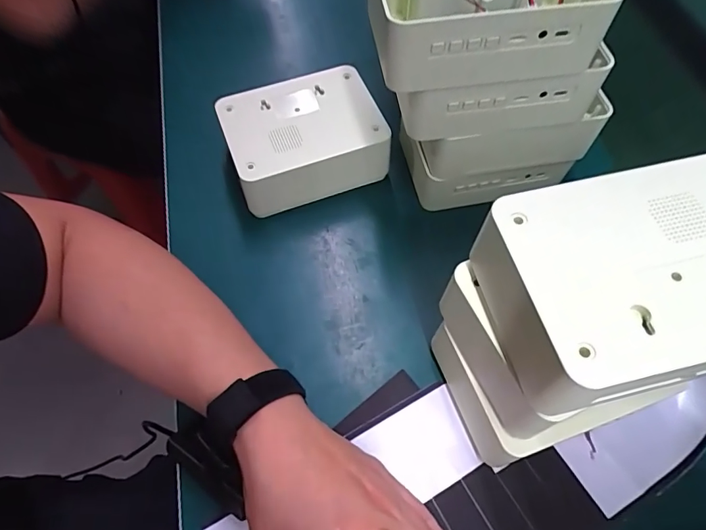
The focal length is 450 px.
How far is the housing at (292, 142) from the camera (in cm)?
42.6
